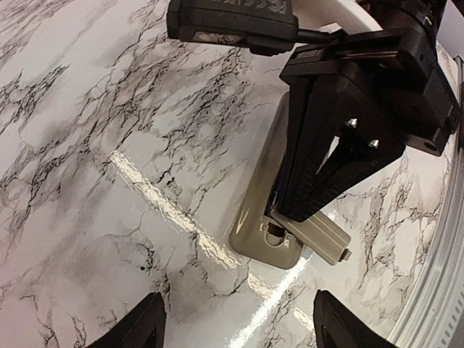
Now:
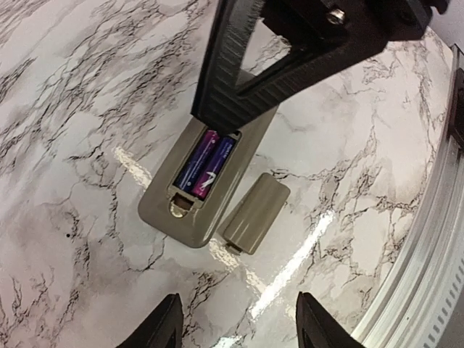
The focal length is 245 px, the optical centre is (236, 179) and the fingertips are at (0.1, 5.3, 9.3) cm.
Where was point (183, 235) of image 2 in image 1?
[278, 260]
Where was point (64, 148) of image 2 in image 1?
[125, 173]
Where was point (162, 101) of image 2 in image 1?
[229, 123]
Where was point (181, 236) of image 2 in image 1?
[276, 261]
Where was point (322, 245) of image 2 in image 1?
[373, 254]
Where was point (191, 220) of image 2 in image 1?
[286, 246]
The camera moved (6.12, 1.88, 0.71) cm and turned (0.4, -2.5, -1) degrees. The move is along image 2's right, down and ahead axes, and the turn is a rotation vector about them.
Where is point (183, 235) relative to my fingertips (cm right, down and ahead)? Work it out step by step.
In image 1: (278, 260)
Lens distortion: small
Corrected for the turn = (278, 260) rotated by (-0.4, 2.5, 1) degrees = (288, 263)
Shift in x = 288 − 183 = 105 px
Pixels from centre = 288 − 236 = 52 px
Depth = (focal length × move right − pixels from centre × move ahead) ÷ shift = (245 × 6.12 − 52 × 0.71) ÷ 105 = (1499.4 − 36.92) ÷ 105 = 1462.48 ÷ 105 = 13.9 cm
Right of the camera ≈ -3.1 cm
Down from the camera ≈ 3.3 cm
From the fingertips = (right, down, depth) − fingertips = (-3.1, 3.3, 13.9) − (0.1, 5.3, 9.3) = (-3.2, -2.0, 4.6) cm
If I closed now, would that point be between the fingertips? no
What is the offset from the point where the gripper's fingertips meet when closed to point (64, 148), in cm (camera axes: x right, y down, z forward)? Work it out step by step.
In image 1: (125, 173)
Lens distortion: too large to triangulate
Depth ≈ 15.5 cm
Right of the camera ≈ -13.2 cm
Down from the camera ≈ -2.3 cm
From the fingertips = (right, down, depth) − fingertips = (-13.2, -2.3, 15.5) − (0.1, 5.3, 9.3) = (-13.3, -7.6, 6.2) cm
If I closed now, would that point be between the fingertips? no
